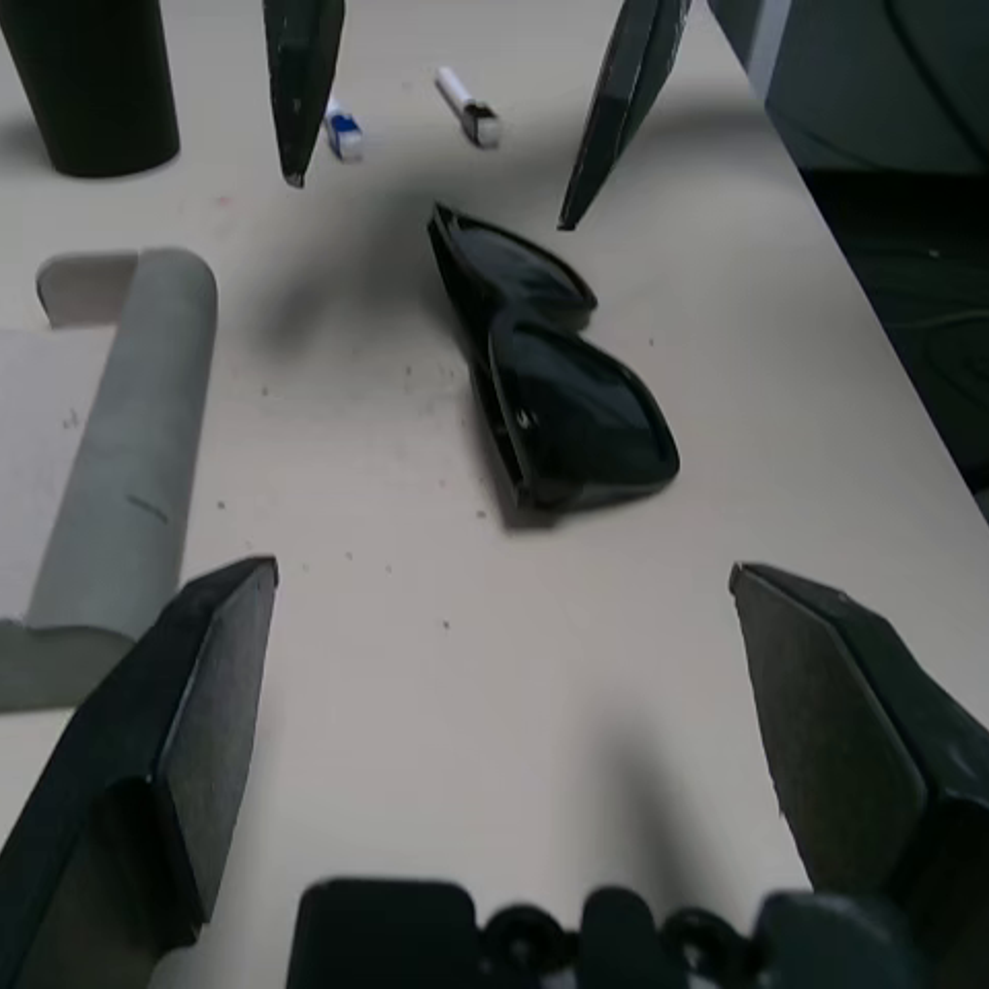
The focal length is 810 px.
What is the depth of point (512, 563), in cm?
19.6
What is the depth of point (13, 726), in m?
0.162
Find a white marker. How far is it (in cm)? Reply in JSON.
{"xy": [481, 124], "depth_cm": 39.2}
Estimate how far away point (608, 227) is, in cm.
33.4
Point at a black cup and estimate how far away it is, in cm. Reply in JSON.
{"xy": [91, 56], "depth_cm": 33.6}
